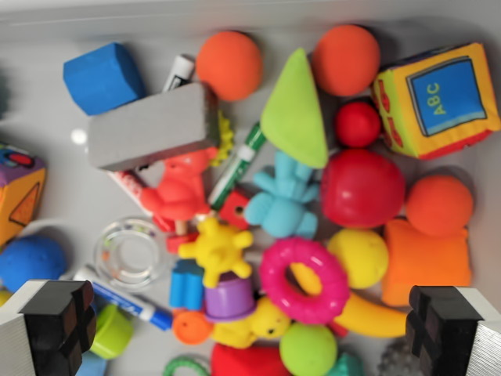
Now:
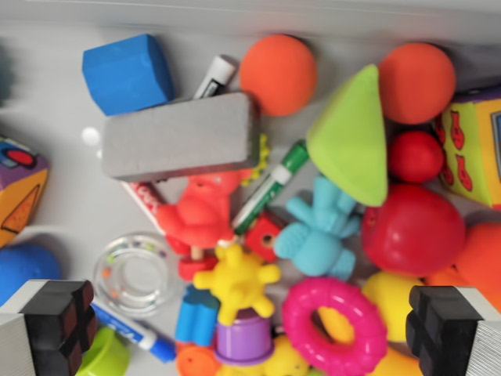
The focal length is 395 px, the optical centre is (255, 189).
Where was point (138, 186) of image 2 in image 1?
[123, 174]
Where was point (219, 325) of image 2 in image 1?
[206, 289]
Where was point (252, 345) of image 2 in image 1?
[235, 303]
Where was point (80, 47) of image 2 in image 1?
[60, 60]
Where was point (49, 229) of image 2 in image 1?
[52, 222]
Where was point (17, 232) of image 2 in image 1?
[24, 225]
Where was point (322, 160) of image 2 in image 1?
[272, 134]
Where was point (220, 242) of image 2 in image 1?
[198, 216]
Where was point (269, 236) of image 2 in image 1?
[241, 208]
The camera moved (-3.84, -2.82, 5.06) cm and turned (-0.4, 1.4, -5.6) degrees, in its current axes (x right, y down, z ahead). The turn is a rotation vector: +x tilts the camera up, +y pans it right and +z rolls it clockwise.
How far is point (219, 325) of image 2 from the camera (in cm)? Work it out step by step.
In image 1: (206, 289)
Lens distortion: small
With the camera's turn undone = (206, 289) rotated by (0.4, -1.4, 5.6) degrees = (187, 281)
Disparity in y = 281 − 325 = -44 px
Pixels from centre = 281 − 189 = 92 px
Depth = (focal length × move down − pixels from centre × move ahead) / disparity = (395 × (-2.82) − 92 × 5.06) / (-44) = (-1113.9 − 465.52) / (-44) = -1579.42 / (-44) = 35.9 cm
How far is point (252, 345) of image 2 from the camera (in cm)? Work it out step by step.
In image 1: (235, 303)
Lens distortion: small
With the camera's turn undone = (235, 303) rotated by (0.4, -1.4, 5.6) degrees = (214, 297)
Disparity in y = 297 − 345 = -48 px
Pixels from centre = 297 − 189 = 108 px
Depth = (focal length × move down − pixels from centre × move ahead) / disparity = (395 × (-2.82) − 108 × 5.06) / (-48) = (-1113.9 − 546.48) / (-48) = -1660.38 / (-48) = 34.6 cm
